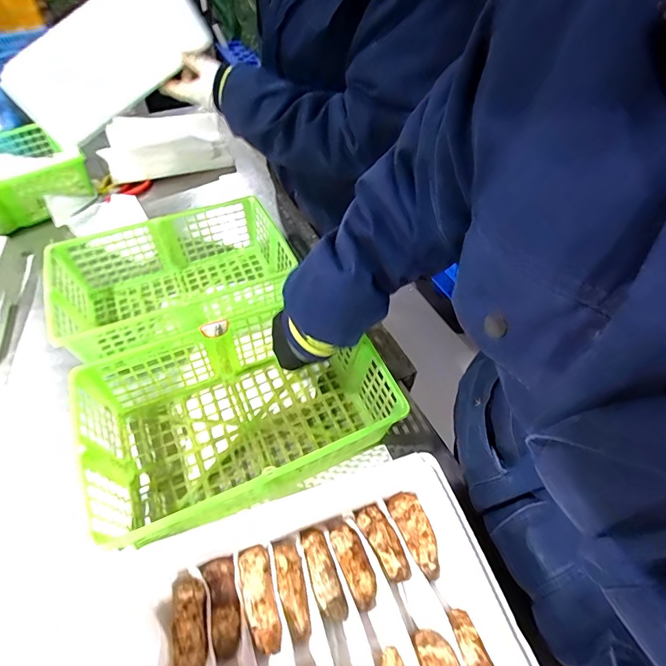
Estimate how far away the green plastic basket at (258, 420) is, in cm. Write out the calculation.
Endpoints: (77, 466), (380, 356)
True span ≈ 40.2 cm
Span in the image = sqrt((380 - 77)^2 + (466 - 356)^2) = 322 px
Focal length ≈ 400 px
Depth = focal length * true span / span in the image = 400 * 40.2 / 322 = 49.9 cm
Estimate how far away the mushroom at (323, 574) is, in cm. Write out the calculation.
Endpoints: (308, 528), (338, 621)
True span ≈ 9.1 cm
Span in the image = sqrt((338 - 308)^2 + (621 - 528)^2) = 98 px
Depth = focal length * true span / span in the image = 400 * 9.1 / 98 = 37.1 cm
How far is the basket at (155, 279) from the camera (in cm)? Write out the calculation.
Endpoints: (44, 311), (292, 249)
True span ≈ 40.1 cm
Span in the image = sqrt((292 - 44)^2 + (311 - 249)^2) = 256 px
Depth = focal length * true span / span in the image = 400 * 40.1 / 256 = 62.7 cm
